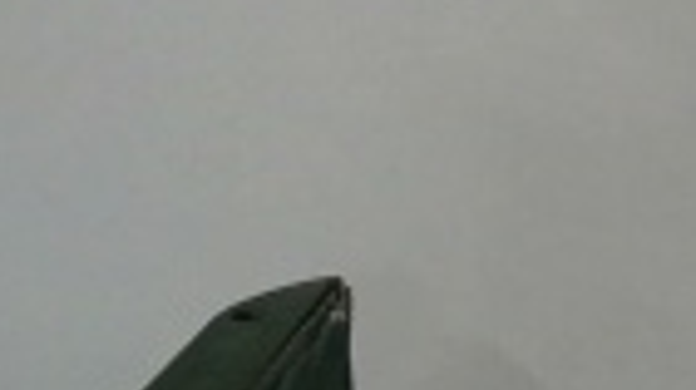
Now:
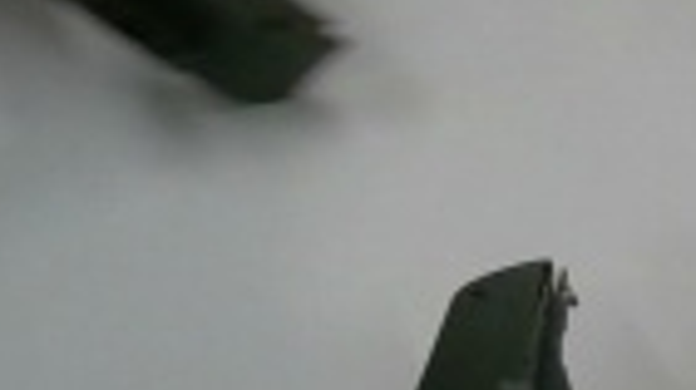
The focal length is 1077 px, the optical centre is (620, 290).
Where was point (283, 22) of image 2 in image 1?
moved
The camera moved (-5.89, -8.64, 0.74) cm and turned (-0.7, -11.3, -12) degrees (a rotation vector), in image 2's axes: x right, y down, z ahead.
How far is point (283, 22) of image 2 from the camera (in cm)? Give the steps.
Match in image 1: it moved, so can't triangulate
Depth ≈ 16.9 cm
